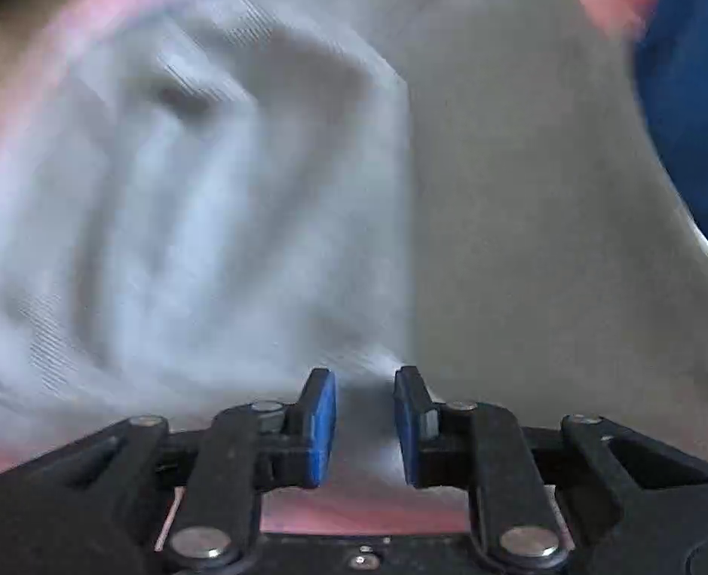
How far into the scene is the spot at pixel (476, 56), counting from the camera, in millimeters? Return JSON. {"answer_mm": 241}
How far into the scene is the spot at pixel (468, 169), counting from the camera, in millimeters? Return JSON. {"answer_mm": 210}
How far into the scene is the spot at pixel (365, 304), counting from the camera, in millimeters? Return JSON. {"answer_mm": 197}
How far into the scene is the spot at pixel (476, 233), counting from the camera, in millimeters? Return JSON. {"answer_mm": 194}
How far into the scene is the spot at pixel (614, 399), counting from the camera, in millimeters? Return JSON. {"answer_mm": 146}
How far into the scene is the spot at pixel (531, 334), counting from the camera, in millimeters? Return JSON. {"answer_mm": 168}
